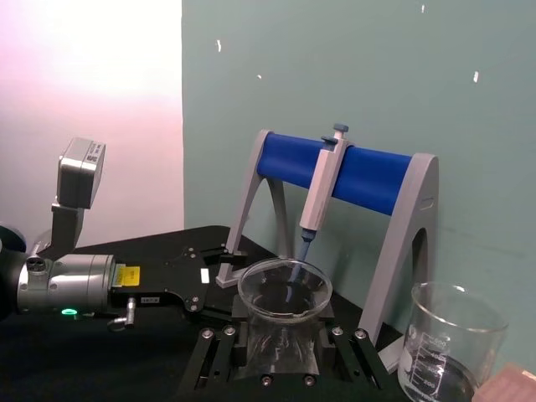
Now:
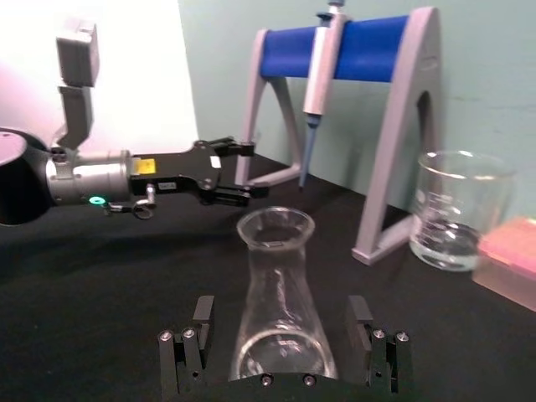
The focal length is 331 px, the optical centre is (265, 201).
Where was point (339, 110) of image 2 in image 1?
[331, 214]
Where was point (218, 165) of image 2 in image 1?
[207, 279]
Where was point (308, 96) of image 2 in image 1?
[306, 212]
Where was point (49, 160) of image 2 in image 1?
[25, 266]
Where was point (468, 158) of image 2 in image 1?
[460, 293]
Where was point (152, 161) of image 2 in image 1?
[137, 269]
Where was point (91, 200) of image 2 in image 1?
[63, 312]
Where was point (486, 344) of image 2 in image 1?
out of view
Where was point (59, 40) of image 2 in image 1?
[63, 166]
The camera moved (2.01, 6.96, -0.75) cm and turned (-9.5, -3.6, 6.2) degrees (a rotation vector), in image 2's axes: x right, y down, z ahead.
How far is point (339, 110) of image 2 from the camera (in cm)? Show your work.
Match in image 1: (331, 214)
Lens distortion: small
Without the rotation = (331, 214) rotated by (9.5, 3.6, -6.2) degrees = (352, 150)
Disparity in y = 150 − 110 = 40 px
Pixels from centre = 150 − 201 = -51 px
Depth = (focal length × move down − pixels from centre × move ahead) / disparity = (331 × 6.96 − (-51) × (-0.75)) / 40 = (2303.76 − 38.25) / 40 = 2265.51 / 40 = 56.6 cm
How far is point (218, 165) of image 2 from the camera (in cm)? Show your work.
Match in image 1: (207, 279)
Lens distortion: small
Without the rotation = (207, 279) rotated by (9.5, 3.6, -6.2) degrees = (235, 227)
Disparity in y = 227 − 165 = 62 px
Pixels from centre = 227 − 201 = 26 px
Depth = (focal length × move down − pixels from centre × move ahead) / disparity = (331 × 6.96 − 26 × (-0.75)) / 62 = (2303.76 − (-19.5)) / 62 = 2323.26 / 62 = 37.5 cm
